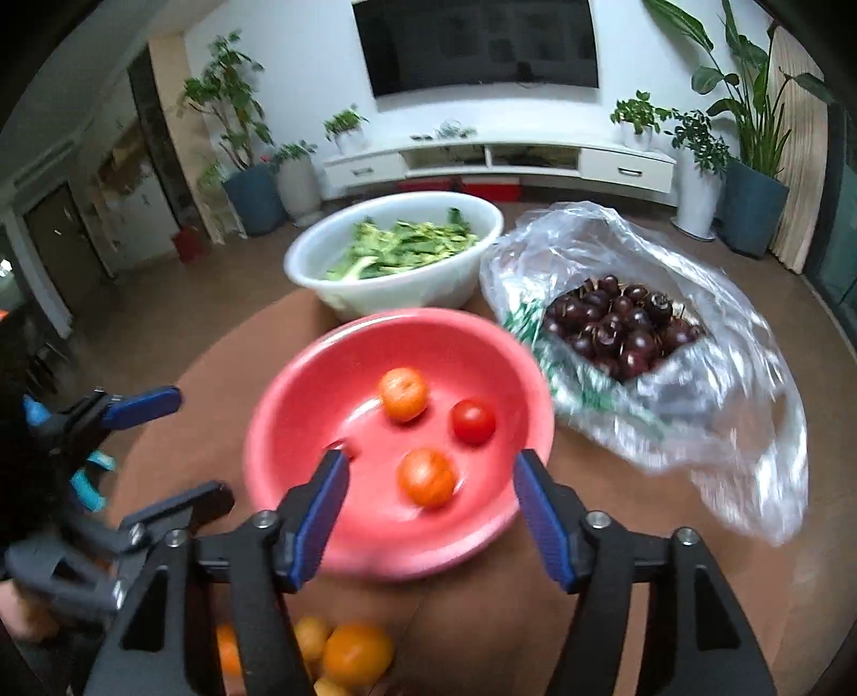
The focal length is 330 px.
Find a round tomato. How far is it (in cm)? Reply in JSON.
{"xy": [473, 421], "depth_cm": 21.5}
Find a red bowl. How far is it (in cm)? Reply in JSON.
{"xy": [300, 406], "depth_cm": 23.4}
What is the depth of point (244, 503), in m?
0.222
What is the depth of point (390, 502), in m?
0.213
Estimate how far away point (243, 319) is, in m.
1.345
